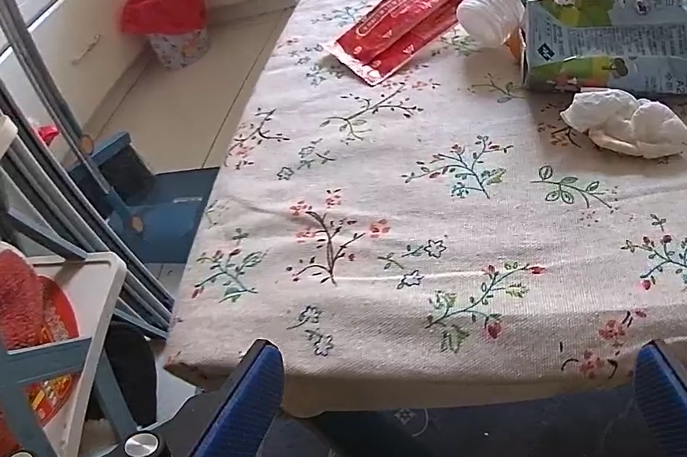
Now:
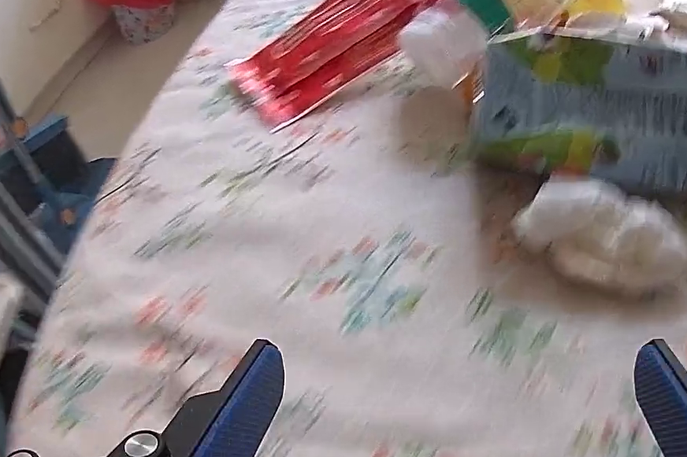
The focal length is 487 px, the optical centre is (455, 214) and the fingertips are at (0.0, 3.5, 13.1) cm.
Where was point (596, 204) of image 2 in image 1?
[615, 103]
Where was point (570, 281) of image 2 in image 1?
[605, 151]
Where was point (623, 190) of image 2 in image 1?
[633, 95]
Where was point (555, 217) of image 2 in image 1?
[587, 113]
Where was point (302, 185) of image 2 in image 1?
[402, 117]
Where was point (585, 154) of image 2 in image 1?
[603, 72]
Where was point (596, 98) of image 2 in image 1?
[605, 34]
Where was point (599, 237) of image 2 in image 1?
[620, 124]
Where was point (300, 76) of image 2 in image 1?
[381, 49]
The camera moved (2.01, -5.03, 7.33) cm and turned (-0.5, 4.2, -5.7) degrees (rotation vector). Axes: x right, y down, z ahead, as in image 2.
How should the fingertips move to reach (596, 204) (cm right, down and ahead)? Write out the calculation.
Same point in image 1: (615, 103)
Lens distortion: too large to triangulate
Estimated depth ≈ 16.9 cm
Right of the camera = (x − centre x) × depth / focal length = (596 − 455) × 16.9 / 487 = 4.9 cm
Down from the camera = (y − centre y) × depth / focal length = (204 − 214) × 16.9 / 487 = -0.3 cm
Offset = (right, down, depth) − fingertips = (4.9, -0.3, 16.9) − (0.0, 3.5, 13.1) = (4.9, -3.8, 3.8) cm
Would closing now pinch that exact spot? no
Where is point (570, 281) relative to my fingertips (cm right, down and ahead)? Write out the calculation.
Same point in image 1: (605, 151)
Lens distortion: small
Without the rotation = (605, 151) rotated by (0.5, -4.2, 5.7) degrees = (572, 161)
Disparity in y = 161 − 281 = -120 px
Pixels from centre = 161 − 214 = -53 px
Depth = (focal length × move down − pixels from centre × move ahead) / disparity = (487 × (-5.03) − (-53) × 7.33) / (-120) = (-2449.61 − (-388.49)) / (-120) = -2061.12 / (-120) = 17.2 cm
Right of the camera = (x − centre x) × depth / focal length = (570 − 455) × 17.2 / 487 = 4.1 cm
Down from the camera = (y − centre y) × depth / focal length = (281 − 214) × 17.2 / 487 = 2.4 cm
Offset = (right, down, depth) − fingertips = (4.1, 2.4, 17.2) − (0.0, 3.5, 13.1) = (4.1, -1.1, 4.1) cm
Would closing now pinch that exact spot? no
